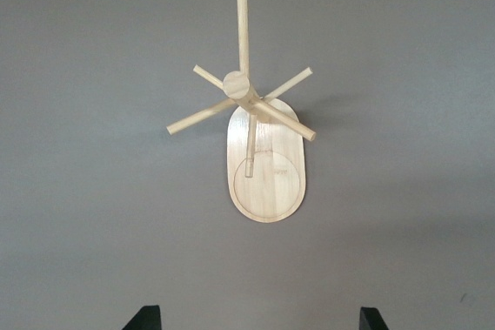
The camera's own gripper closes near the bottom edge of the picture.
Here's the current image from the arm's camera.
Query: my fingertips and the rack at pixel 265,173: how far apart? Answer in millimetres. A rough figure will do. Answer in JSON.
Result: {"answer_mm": 447}
